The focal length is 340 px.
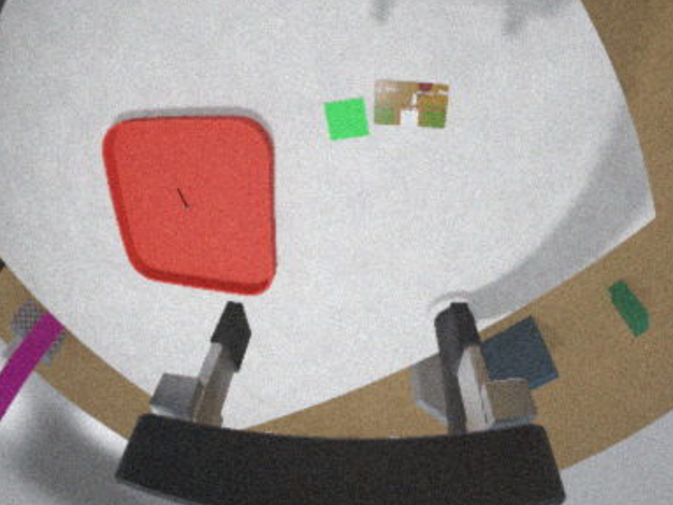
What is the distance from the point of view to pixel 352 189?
0.420 metres

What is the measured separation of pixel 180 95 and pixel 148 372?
68.4 cm

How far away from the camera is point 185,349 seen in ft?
2.131

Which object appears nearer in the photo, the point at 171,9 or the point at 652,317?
the point at 171,9

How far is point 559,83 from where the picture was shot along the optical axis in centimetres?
30.8

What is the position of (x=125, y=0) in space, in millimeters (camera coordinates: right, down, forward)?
(-287, -325, 293)

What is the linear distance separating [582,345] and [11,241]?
2513mm

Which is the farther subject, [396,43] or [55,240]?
[55,240]

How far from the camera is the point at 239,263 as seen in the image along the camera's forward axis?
50.0cm

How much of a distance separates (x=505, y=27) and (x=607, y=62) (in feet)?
0.503

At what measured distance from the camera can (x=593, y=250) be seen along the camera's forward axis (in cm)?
42.8

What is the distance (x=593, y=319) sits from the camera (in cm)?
142.4

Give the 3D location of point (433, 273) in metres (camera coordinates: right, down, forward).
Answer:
(0.142, 0.032, 0.480)

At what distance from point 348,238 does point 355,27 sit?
0.272 metres

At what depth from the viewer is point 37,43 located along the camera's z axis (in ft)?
1.030

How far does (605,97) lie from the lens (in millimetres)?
302

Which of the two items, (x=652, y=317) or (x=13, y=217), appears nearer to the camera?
(x=13, y=217)
